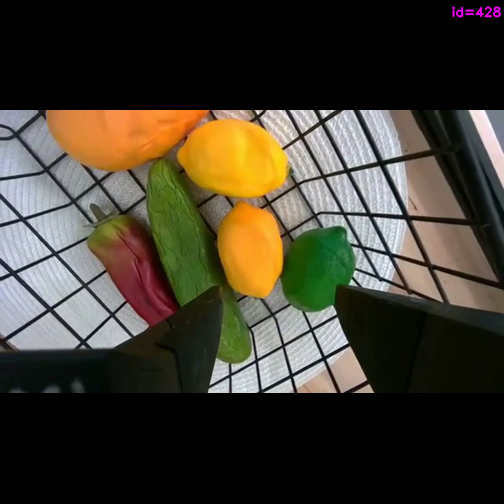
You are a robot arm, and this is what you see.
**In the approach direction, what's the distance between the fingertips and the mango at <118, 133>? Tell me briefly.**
6.2 centimeters from the fingertips.

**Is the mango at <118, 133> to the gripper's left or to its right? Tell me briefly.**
The answer is left.

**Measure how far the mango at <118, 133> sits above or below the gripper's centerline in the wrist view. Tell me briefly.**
Target offset 6.9 centimeters up.

